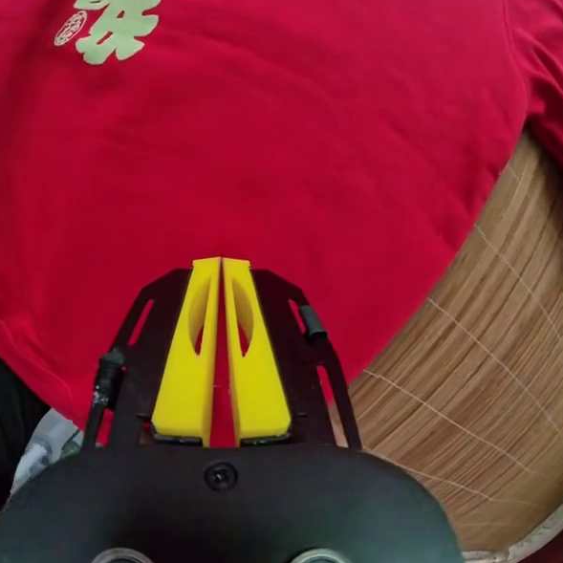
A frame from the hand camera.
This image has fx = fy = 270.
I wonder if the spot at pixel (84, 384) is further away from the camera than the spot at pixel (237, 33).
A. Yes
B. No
A.

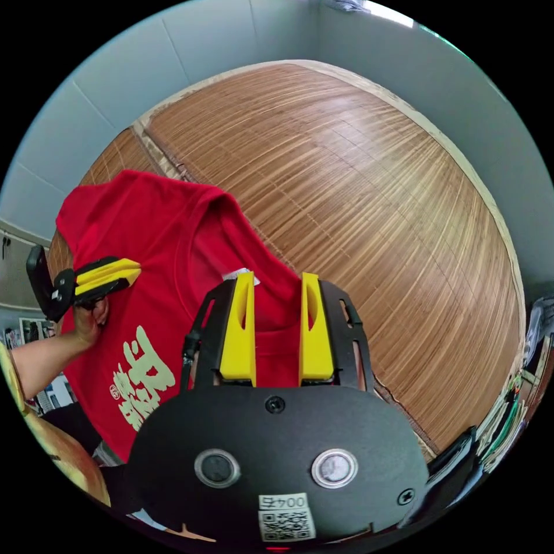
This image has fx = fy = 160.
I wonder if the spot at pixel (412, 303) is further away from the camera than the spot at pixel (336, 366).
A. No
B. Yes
B.

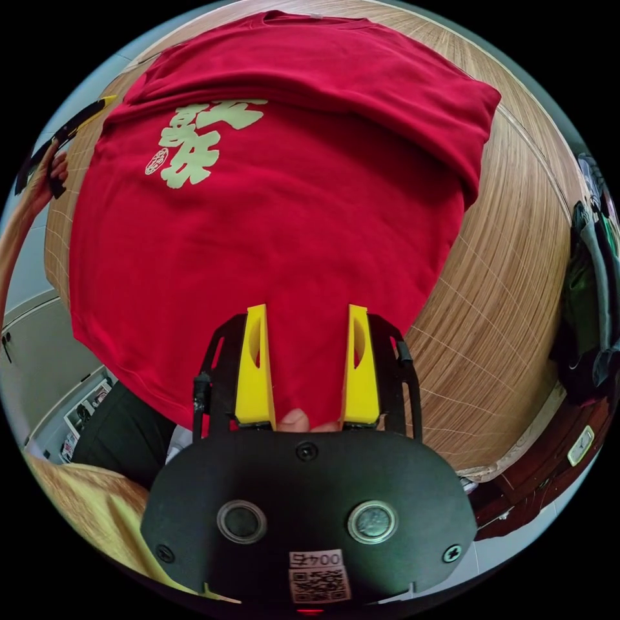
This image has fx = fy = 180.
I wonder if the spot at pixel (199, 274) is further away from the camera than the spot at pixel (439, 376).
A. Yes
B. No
B.

